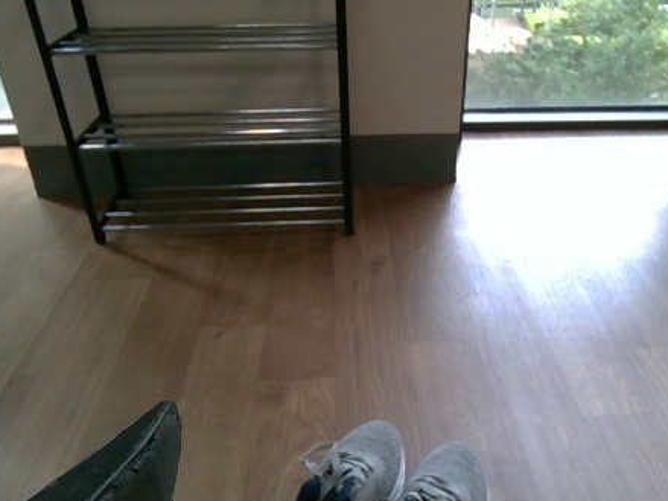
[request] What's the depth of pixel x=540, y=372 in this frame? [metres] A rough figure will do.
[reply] Roughly 0.83 m.
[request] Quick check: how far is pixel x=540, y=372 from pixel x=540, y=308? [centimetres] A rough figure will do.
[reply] Approximately 16 cm.
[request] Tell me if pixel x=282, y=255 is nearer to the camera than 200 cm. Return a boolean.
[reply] True
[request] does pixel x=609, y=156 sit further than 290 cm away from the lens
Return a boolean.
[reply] False
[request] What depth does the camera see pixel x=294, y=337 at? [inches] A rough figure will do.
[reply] Estimated at 36 in.
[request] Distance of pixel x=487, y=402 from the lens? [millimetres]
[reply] Close to 783 mm.
